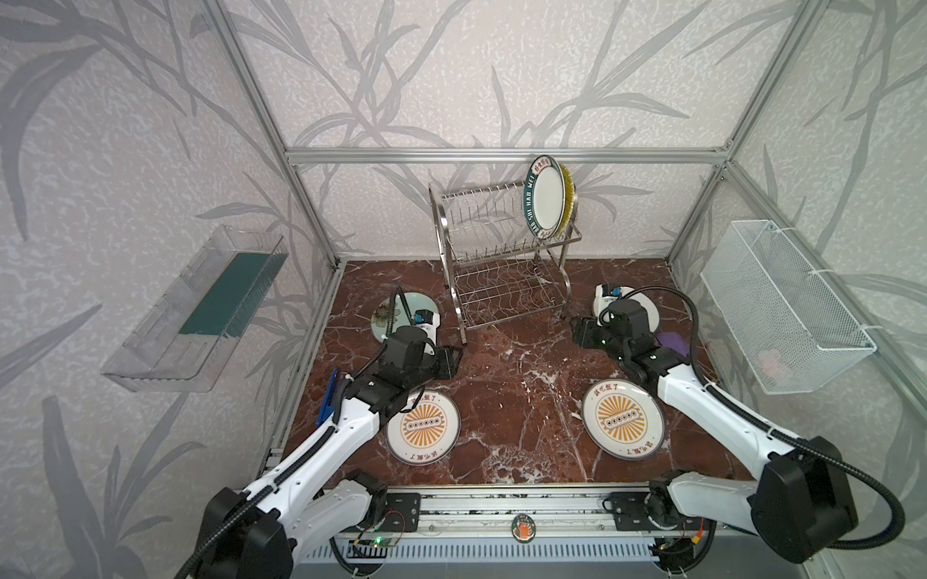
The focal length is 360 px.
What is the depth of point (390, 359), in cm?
61.2
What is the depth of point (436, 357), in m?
0.723
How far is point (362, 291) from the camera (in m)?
1.158
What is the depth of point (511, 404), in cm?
91.3
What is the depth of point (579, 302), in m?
1.122
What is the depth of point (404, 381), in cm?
63.1
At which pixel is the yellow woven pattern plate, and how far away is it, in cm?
(571, 204), 80.8 cm
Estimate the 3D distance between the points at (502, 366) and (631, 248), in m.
0.660
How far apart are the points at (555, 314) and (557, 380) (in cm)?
21.8
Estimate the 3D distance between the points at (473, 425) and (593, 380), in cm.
34.0
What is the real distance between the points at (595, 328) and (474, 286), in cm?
44.8
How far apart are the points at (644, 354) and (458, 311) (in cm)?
47.1
